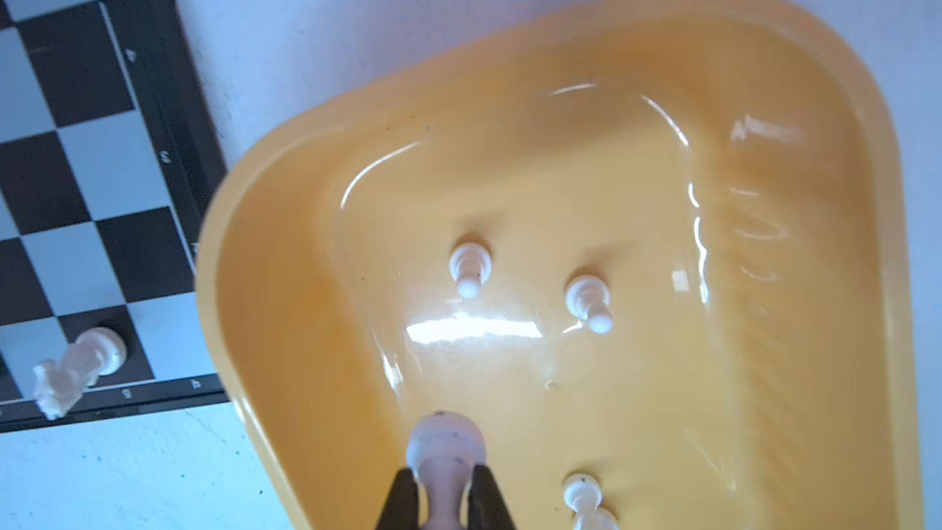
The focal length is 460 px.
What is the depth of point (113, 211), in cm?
16.7
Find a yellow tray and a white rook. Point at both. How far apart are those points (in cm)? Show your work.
Yellow tray: at (870, 248), depth ≈ 9.9 cm
White rook: at (446, 454), depth ≈ 9.6 cm
Gap across the image ≈ 10.1 cm
Depth gap = 9.9 - 9.6 = 0.3 cm
Distance = √(gap across the image² + depth gap²) = √(10.1² + 0.3²) = 10.1 cm
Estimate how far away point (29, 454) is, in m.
0.226
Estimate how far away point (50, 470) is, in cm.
22.8
